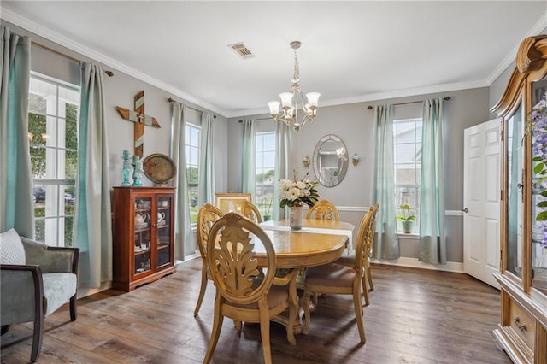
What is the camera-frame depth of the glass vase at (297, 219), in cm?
284.2
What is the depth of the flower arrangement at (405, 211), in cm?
439.8
